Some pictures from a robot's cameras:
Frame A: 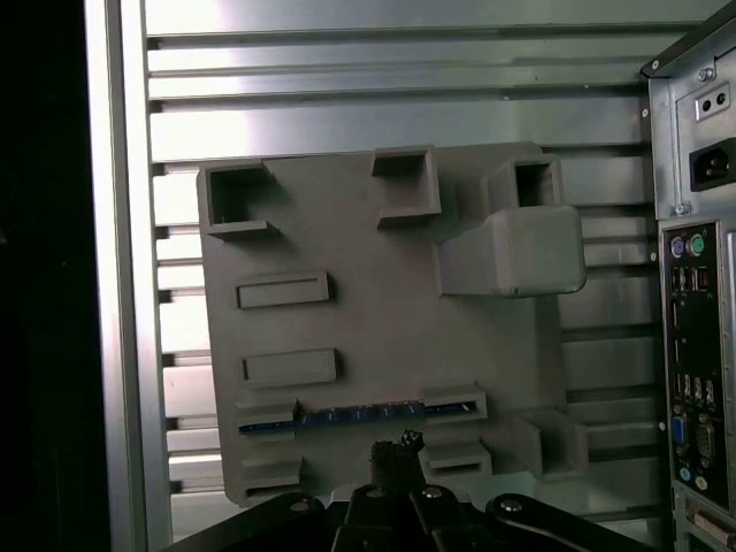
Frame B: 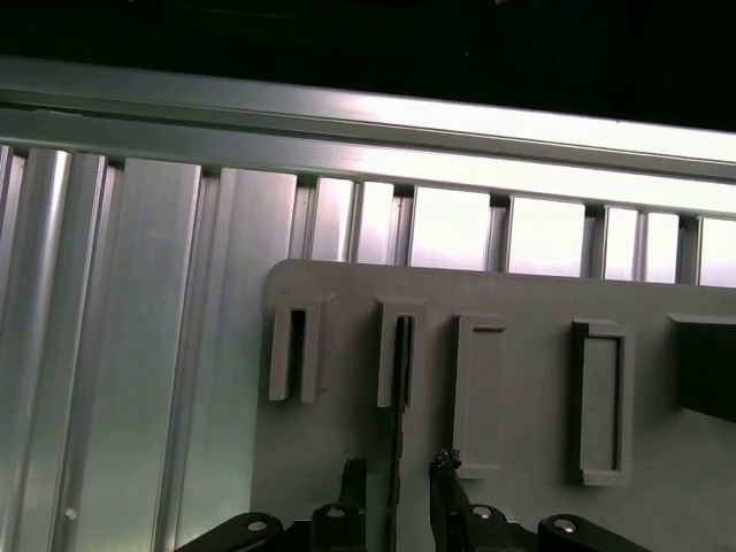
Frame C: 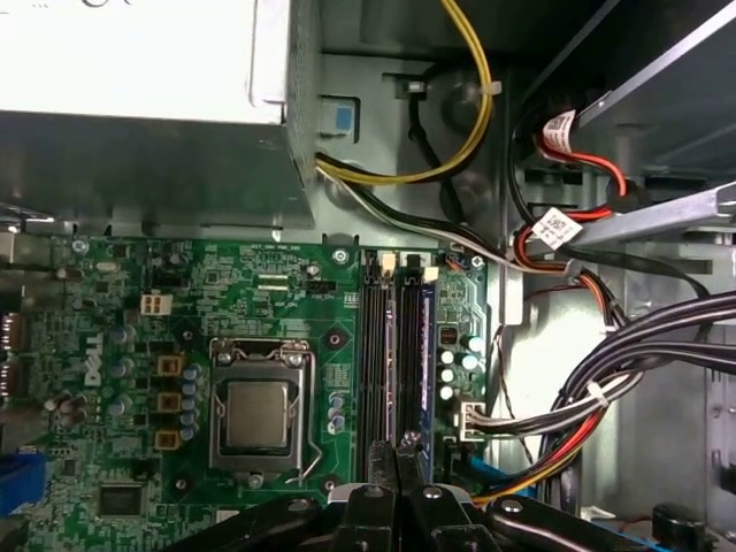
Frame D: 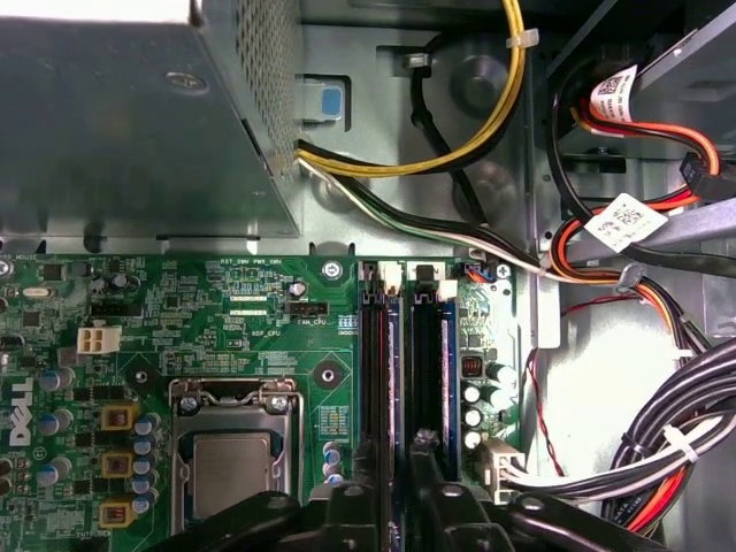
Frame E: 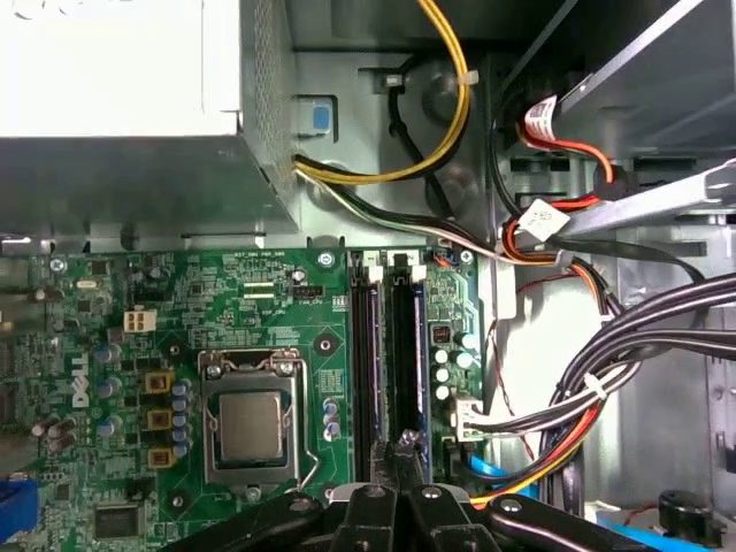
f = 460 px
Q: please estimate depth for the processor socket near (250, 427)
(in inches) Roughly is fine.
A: about 9 inches
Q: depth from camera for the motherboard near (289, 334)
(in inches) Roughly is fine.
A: about 9 inches
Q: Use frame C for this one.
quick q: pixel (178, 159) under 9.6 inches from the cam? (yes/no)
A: yes
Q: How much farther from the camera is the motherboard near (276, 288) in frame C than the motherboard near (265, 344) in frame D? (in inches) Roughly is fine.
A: 2 inches
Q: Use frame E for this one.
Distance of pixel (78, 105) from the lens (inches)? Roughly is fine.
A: about 4 inches
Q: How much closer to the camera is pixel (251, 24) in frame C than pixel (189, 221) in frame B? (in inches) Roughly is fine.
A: 3 inches
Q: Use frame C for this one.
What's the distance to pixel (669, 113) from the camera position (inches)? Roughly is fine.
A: about 7 inches
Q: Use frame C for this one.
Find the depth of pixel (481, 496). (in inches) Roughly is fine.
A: about 8 inches
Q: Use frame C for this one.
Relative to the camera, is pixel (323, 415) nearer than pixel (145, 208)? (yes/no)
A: no
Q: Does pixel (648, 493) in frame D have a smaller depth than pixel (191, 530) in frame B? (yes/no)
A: yes
